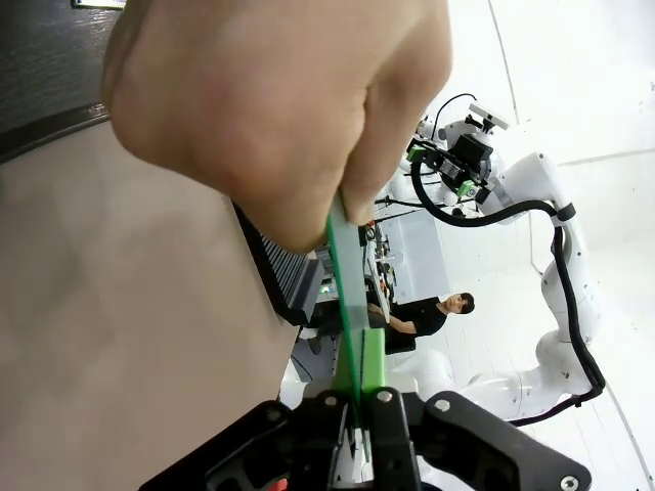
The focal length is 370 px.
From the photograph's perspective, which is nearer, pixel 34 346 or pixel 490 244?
pixel 34 346

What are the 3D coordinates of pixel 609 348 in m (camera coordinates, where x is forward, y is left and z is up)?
(2.890, -2.839, -0.982)

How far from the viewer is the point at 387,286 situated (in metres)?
2.769

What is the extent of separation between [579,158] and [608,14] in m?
1.842

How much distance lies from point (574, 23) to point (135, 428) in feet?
15.437

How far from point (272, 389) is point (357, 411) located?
1.469 ft

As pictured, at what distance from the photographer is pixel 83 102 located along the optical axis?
25.2 centimetres

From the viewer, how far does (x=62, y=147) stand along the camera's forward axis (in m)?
0.229

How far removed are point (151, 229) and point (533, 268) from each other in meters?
5.166

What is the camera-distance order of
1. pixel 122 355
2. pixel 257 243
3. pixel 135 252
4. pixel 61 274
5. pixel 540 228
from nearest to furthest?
pixel 61 274 < pixel 122 355 < pixel 135 252 < pixel 257 243 < pixel 540 228

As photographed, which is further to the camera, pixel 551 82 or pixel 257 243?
pixel 551 82

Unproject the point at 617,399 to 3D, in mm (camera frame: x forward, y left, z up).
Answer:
(2386, -2579, -1323)

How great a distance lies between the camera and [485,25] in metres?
3.136

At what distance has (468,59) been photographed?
3.377 m

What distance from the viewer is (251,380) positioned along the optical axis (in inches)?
18.23

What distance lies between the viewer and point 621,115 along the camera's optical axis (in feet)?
10.604

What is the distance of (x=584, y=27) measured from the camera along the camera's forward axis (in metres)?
2.846

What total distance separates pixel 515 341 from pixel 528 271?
4.226ft

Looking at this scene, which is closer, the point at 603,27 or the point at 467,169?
the point at 467,169

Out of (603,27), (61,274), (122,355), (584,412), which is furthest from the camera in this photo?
(603,27)

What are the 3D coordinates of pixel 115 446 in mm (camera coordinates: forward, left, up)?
(223, 163, -149)

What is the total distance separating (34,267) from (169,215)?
0.178 m

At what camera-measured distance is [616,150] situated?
346.1cm
